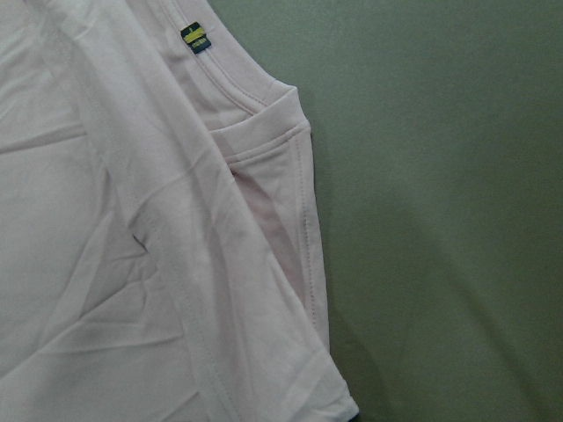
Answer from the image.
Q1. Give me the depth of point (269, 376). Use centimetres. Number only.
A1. 19.2

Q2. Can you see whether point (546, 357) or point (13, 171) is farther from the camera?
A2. point (13, 171)

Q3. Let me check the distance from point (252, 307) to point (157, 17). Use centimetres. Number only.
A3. 17.0

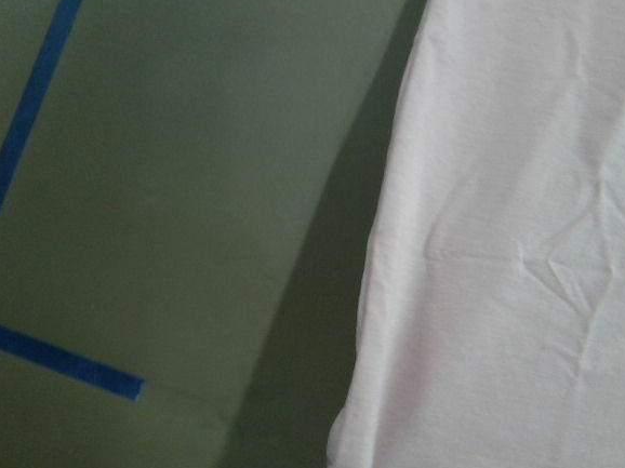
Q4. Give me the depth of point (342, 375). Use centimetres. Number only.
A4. 20.6

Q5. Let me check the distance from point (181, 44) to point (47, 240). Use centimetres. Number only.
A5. 10.4

